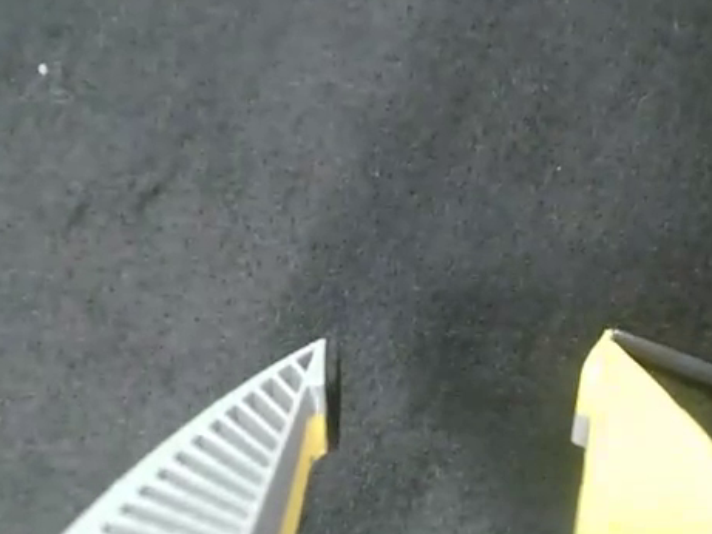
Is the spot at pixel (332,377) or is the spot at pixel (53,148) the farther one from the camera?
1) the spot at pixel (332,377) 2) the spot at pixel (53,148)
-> 2
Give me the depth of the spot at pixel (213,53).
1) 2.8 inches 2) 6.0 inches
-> 2
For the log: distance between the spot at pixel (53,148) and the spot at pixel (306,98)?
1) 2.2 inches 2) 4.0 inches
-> 1
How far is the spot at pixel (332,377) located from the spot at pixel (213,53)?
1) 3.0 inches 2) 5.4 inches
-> 1
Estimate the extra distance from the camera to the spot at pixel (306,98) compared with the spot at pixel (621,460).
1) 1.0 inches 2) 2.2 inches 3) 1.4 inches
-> 2
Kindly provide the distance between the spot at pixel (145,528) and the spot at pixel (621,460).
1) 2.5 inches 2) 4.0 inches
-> 1
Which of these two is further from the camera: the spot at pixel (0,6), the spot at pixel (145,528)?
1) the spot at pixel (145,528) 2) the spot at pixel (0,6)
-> 2
